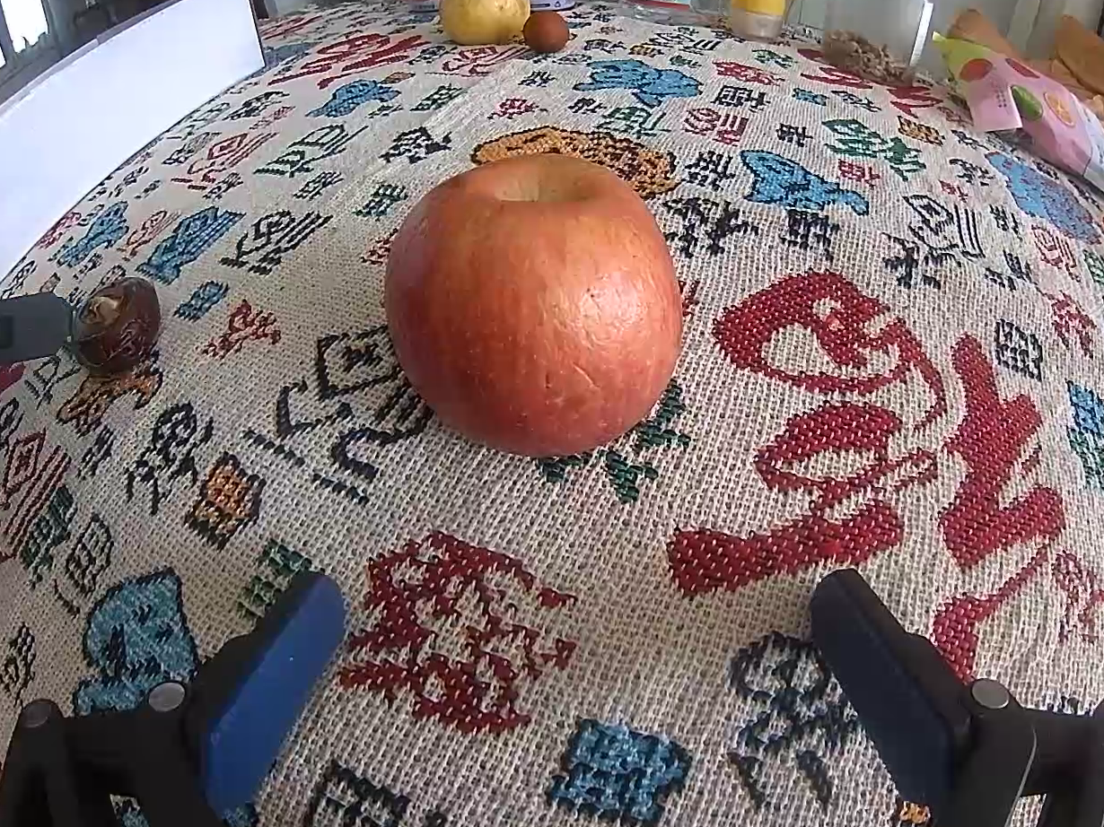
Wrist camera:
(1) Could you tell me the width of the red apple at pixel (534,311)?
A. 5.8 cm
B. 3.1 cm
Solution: A
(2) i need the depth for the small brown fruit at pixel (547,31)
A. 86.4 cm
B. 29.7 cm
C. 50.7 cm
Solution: B
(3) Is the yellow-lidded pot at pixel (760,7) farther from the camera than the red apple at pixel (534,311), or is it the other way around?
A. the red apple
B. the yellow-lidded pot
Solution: B
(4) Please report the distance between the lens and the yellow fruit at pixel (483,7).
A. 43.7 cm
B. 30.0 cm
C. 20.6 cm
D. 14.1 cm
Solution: B
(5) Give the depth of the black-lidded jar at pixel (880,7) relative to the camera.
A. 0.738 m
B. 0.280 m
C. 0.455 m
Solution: B
